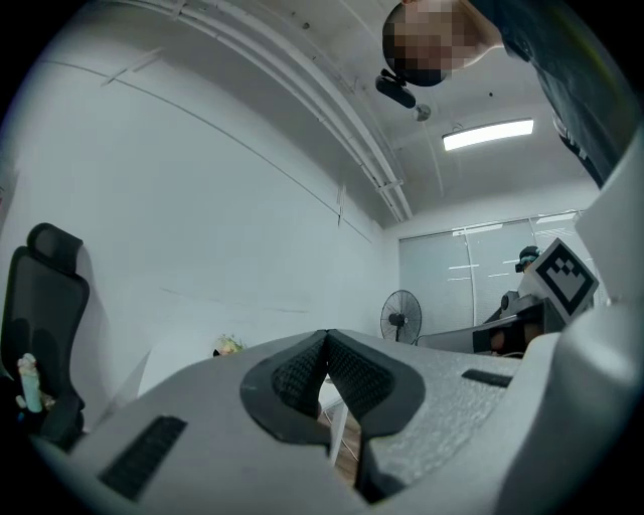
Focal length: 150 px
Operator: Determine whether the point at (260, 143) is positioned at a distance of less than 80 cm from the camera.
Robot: no
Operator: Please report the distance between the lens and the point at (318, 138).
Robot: In camera coordinates, the point at (318, 138) has a depth of 163.3 cm.
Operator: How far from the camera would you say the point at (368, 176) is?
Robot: The scene depth at the point at (368, 176) is 171.3 cm.
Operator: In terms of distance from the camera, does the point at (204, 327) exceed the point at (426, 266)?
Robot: no
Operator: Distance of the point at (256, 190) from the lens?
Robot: The distance between the lens and the point at (256, 190) is 98.7 cm.
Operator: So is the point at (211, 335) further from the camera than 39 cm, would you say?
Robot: yes
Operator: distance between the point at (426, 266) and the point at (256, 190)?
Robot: The point at (426, 266) and the point at (256, 190) sit about 242.4 cm from each other.
